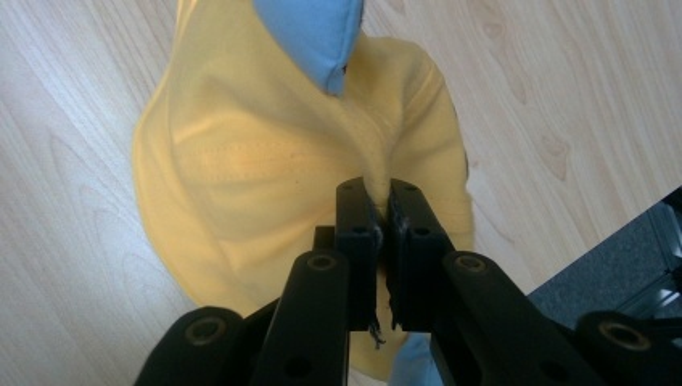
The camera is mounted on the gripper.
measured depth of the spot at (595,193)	27.7 cm.
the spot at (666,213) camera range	108.9 cm.
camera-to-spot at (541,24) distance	25.9 cm.
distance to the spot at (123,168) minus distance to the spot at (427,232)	11.9 cm.
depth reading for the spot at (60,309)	19.5 cm.
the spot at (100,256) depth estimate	19.8 cm.
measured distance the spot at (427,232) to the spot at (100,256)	19.8 cm.
